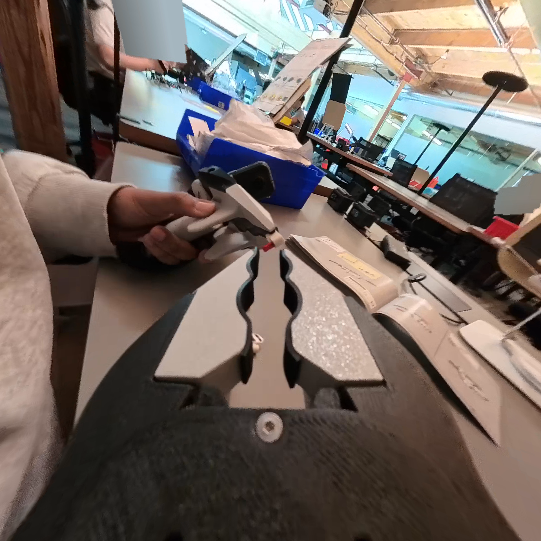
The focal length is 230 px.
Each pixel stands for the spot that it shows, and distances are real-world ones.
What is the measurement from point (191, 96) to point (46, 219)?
5.152ft

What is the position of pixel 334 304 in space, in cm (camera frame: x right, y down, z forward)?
(2.5, 1.3, 9.0)

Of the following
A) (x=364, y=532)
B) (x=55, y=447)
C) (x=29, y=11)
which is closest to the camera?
(x=364, y=532)

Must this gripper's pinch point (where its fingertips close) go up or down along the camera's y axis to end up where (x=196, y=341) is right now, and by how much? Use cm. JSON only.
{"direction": "down", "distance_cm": 3.7}

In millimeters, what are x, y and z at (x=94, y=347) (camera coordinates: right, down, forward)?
(-128, 56, 165)

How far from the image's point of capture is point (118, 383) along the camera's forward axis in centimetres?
6.2

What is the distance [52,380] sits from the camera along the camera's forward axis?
0.189 metres

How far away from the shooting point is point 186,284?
0.246 m

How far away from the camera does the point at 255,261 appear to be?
0.121 metres

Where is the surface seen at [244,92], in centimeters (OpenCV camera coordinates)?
(-45.0, -307.0, 392.2)

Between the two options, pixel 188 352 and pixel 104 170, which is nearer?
pixel 188 352

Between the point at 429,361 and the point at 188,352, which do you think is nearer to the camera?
the point at 188,352

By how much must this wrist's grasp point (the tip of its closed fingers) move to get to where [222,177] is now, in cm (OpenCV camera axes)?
(-4.3, -7.0, 5.4)

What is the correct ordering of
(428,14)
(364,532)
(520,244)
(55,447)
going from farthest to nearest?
(428,14), (520,244), (55,447), (364,532)

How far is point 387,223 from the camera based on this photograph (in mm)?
2890

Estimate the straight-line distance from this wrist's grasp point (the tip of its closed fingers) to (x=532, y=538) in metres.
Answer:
0.309

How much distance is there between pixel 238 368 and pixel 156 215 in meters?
0.193

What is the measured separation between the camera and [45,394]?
5.38 inches

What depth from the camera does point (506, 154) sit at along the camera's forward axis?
4676 mm

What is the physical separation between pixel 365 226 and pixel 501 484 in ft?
1.850

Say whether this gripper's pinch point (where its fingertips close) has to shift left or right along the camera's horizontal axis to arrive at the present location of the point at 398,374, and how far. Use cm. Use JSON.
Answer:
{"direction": "right", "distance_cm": 3.6}

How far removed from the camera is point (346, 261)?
1.353ft

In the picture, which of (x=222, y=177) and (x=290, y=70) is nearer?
(x=222, y=177)

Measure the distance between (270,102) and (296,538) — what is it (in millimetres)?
1333

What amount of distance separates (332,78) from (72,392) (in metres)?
3.079

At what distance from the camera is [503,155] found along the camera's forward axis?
468.8 centimetres

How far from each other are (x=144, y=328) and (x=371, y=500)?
0.195 metres
